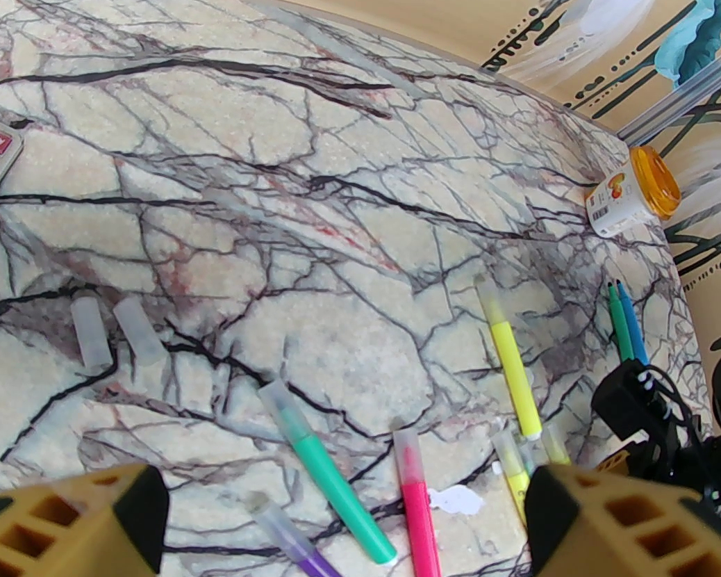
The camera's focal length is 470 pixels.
Question: the depth at the table at <292, 167>? Use cm. Roughly is fine.
Answer: around 32 cm

Question: Tell me: the spot at pixel <410, 279> or the spot at pixel <645, 87>, which is nearer the camera?
Answer: the spot at pixel <410, 279>

Question: For this image, is the spot at pixel <162, 135> less than 70 cm away from the camera?
Answer: yep

Question: closer to camera: the spot at pixel <126, 60> or the spot at pixel <398, 107>?
Answer: the spot at pixel <126, 60>

Question: please estimate depth for the spot at pixel <371, 280>
Use cm. Roughly is fine.
Answer: around 32 cm

Question: Please verify whether the lens is less than 62 cm from the spot at pixel <192, 203>.
Answer: yep

